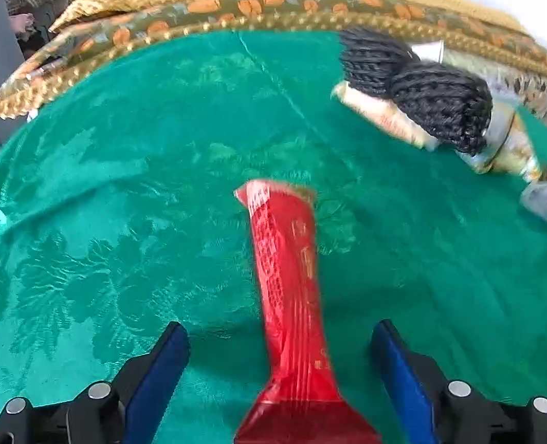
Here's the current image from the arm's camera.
Prompt: Check which of the point at column 123, row 16 and the point at column 247, row 187 is farther from the camera.
Response: the point at column 123, row 16

Prompt: Check which of the point at column 284, row 173 and the point at column 156, row 379 is farther from the camera.
Response: the point at column 284, row 173

Prompt: Check which of the point at column 419, row 23 and the point at column 419, row 251 is farther from the camera.
Response: the point at column 419, row 23

Prompt: How far is the point at column 156, row 379 away from the point at column 419, row 251 (cm)?
Response: 13.1 centimeters

